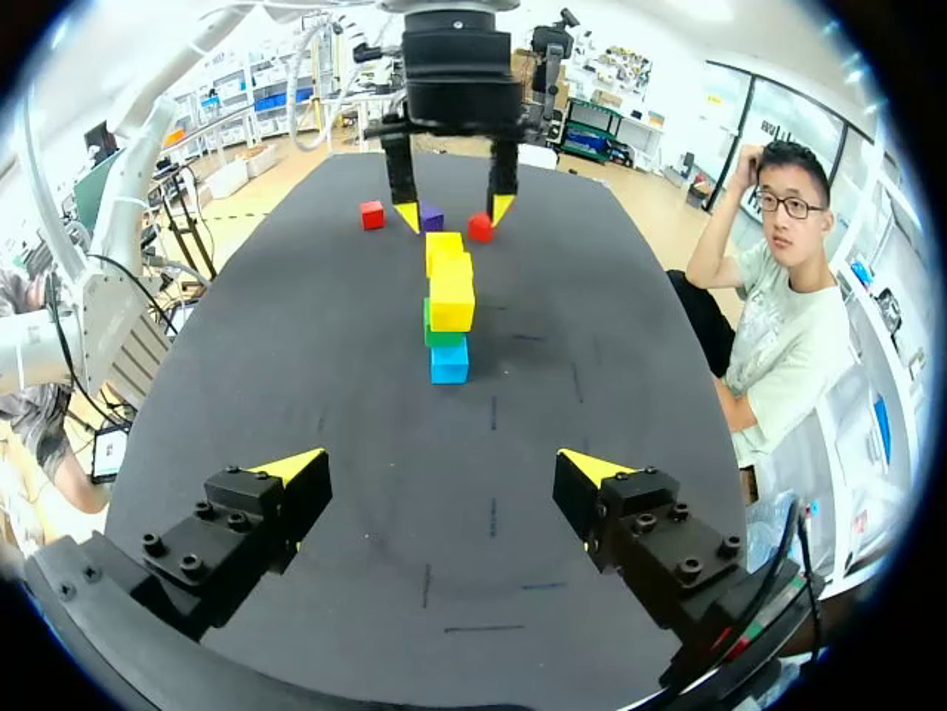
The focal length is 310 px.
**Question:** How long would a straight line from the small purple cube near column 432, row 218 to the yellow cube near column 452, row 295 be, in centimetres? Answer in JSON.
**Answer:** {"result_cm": 22.2}

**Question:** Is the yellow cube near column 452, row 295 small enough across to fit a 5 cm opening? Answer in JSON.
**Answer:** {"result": true}

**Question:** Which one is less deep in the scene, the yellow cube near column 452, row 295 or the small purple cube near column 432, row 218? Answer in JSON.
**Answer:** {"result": "yellow cube"}

